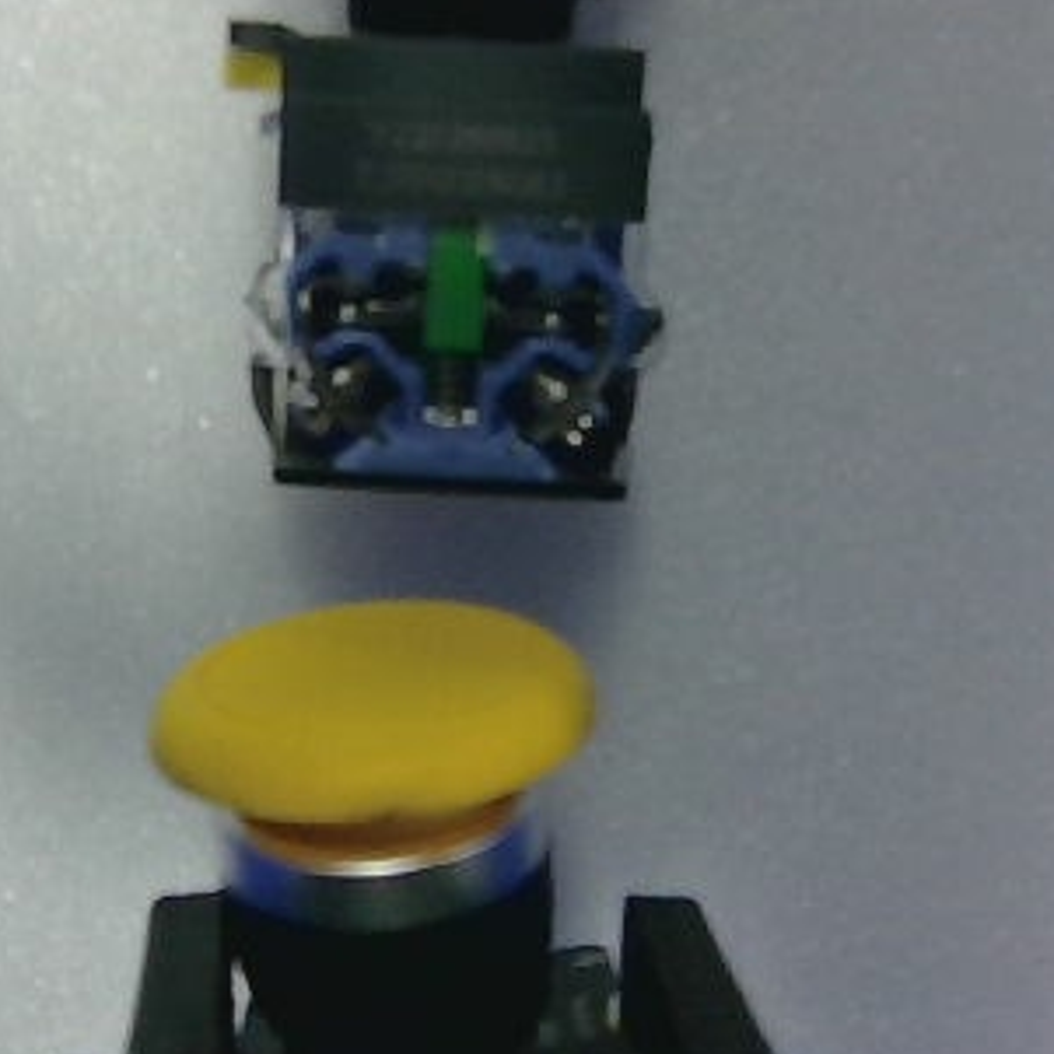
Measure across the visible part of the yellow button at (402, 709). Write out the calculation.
True span ≈ 3.9 cm
Edges: (154, 725), (591, 698)
Apparent span = √((591 − 154)² + (725 − 698)²) = 438 px
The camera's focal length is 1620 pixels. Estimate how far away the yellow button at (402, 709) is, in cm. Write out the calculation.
Distance from the camera = focal length × true span ÷ apparent span = 1620 × 3.9 ÷ 438 = 14.4 cm
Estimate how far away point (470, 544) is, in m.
0.177
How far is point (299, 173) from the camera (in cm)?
14.1
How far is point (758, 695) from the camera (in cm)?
17.9
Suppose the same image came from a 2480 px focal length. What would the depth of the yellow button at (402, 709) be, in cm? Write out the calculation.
Distance from the camera = focal length × true span ÷ apparent span = 2480 × 3.9 ÷ 438 = 22.1 cm
